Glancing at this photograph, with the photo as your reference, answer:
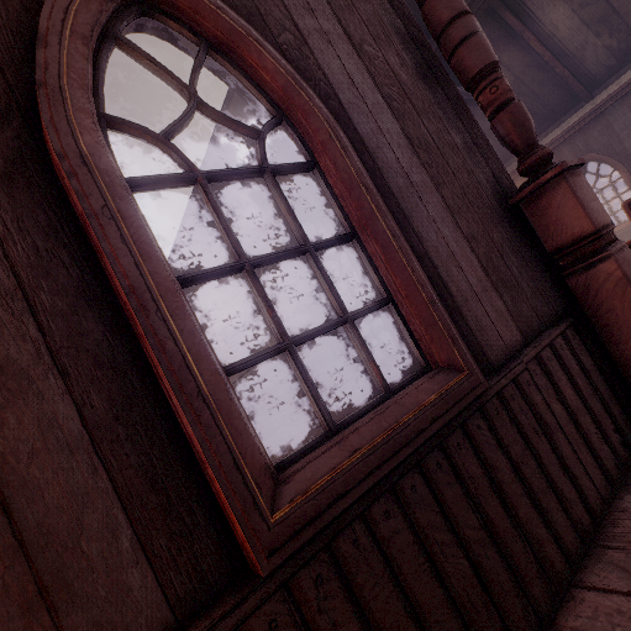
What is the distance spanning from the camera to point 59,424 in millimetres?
989

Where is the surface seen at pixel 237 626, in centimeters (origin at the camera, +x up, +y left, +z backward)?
(-78, 19, -95)

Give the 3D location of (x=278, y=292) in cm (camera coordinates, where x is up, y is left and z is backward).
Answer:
(29, 48, -528)

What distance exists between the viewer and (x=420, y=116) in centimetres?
248

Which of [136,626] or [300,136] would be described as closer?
[136,626]

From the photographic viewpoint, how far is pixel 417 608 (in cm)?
118

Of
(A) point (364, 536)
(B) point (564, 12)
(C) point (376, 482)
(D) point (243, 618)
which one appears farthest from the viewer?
(B) point (564, 12)

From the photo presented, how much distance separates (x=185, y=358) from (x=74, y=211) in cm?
56

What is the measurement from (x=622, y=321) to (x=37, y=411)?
278 cm

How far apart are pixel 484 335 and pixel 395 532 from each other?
110 centimetres

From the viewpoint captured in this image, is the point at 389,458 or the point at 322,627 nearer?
the point at 322,627

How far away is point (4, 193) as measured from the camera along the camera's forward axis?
3.77 ft

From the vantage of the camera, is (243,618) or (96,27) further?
(96,27)

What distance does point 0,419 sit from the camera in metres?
0.94

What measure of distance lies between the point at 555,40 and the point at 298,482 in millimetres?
12062

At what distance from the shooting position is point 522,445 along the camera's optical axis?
171cm

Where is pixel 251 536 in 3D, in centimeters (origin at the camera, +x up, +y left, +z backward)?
(-58, 17, -101)

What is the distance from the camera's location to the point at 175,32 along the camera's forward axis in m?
1.79

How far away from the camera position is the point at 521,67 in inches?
390

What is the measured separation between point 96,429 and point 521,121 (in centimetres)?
273

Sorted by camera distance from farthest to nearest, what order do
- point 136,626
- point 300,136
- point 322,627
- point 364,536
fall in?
1. point 300,136
2. point 364,536
3. point 322,627
4. point 136,626

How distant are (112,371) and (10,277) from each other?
35 cm

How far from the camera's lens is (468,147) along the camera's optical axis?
8.66 feet
